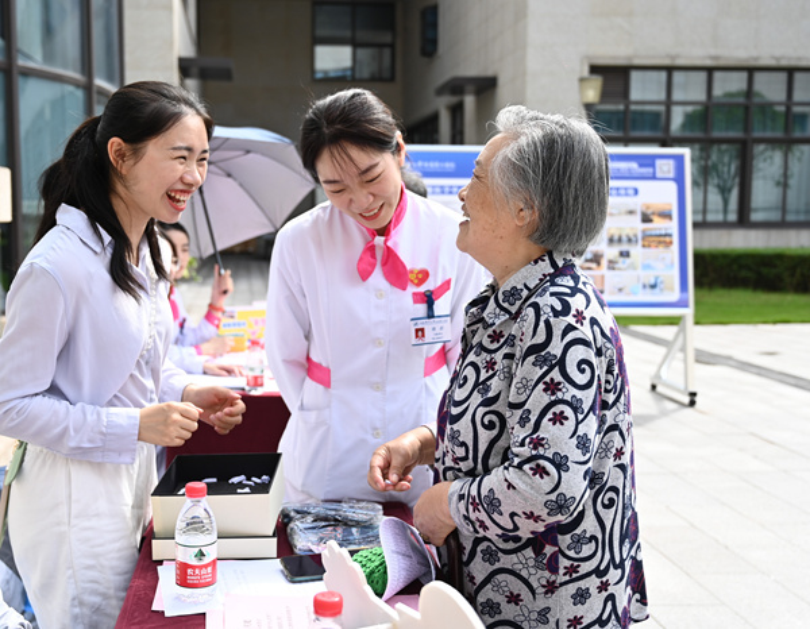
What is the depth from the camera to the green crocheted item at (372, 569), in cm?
150.3
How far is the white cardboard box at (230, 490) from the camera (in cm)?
166.1
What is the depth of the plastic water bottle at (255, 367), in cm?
370.5
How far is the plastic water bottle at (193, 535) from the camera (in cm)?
147.6
